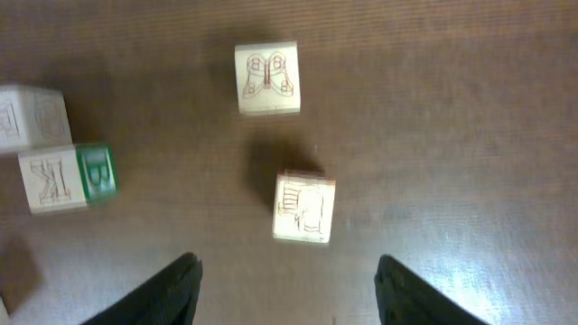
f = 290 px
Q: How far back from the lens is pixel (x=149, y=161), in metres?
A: Roughly 0.179 metres.
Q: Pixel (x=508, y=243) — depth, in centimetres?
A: Roughly 17.9 centimetres.
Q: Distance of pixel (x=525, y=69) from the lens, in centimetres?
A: Roughly 16.9 centimetres.
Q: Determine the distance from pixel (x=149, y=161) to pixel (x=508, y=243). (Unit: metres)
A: Roughly 0.227 metres.
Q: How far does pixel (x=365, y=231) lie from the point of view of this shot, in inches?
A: Roughly 7.1 inches.
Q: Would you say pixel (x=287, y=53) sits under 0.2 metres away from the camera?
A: Yes.
